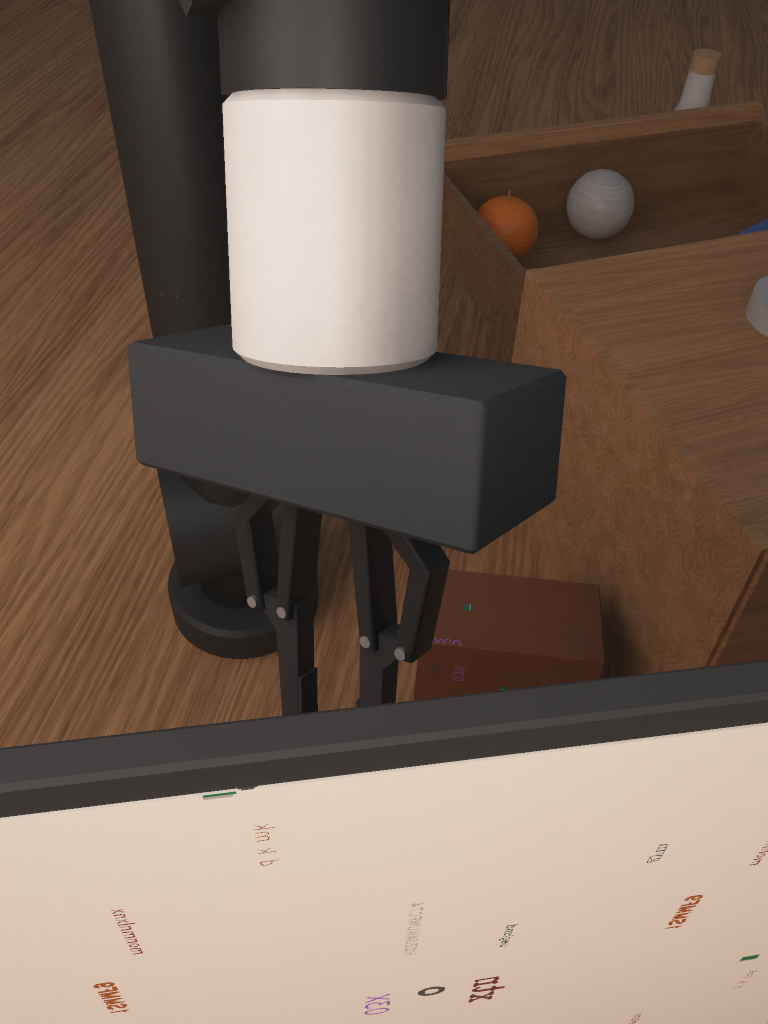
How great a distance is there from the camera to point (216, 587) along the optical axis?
68.3cm

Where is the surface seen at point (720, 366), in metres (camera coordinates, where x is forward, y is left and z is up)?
(0.628, -0.231, 0.100)

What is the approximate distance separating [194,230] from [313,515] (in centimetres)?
25.6

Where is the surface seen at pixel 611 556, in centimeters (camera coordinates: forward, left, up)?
(67.8, -16.9, -3.3)

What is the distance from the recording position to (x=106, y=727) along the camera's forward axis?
0.66m

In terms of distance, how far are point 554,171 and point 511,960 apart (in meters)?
0.85

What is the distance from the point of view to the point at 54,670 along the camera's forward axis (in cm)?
69.4

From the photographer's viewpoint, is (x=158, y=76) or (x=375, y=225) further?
(x=158, y=76)

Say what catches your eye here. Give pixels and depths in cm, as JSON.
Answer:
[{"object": "ball", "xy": [600, 204], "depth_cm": 89.2}]

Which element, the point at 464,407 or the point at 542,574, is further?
the point at 542,574

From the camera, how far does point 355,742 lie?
0.490ft

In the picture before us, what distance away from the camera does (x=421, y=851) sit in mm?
181

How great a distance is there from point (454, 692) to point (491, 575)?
90 mm

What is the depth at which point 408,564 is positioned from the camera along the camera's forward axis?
0.31 m

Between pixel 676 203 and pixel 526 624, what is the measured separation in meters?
0.59

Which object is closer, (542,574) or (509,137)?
(542,574)

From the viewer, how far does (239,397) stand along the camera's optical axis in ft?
0.98

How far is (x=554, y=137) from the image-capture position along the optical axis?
91.6cm
